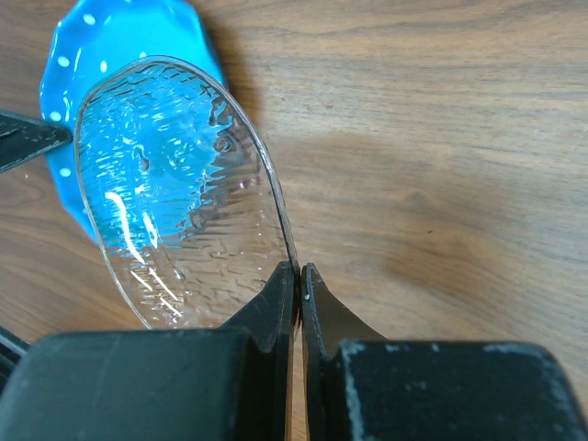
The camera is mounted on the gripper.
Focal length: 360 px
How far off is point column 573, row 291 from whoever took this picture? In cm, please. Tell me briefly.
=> Somewhere near 17.8 centimetres.
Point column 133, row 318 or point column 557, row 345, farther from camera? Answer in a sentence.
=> Point column 133, row 318 is the farther one.
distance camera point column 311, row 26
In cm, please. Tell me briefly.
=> Roughly 22.0 centimetres from the viewpoint.
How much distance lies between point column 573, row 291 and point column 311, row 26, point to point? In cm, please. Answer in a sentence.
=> That's roughly 20.6 centimetres.
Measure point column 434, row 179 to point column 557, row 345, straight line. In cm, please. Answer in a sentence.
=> I get 10.6 centimetres.
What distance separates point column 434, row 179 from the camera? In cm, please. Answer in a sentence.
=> The camera is 20.0 centimetres from point column 434, row 179.
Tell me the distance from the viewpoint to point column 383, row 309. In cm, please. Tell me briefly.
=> Estimated at 22.2 centimetres.
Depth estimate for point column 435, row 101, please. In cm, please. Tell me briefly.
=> 19.5 centimetres.
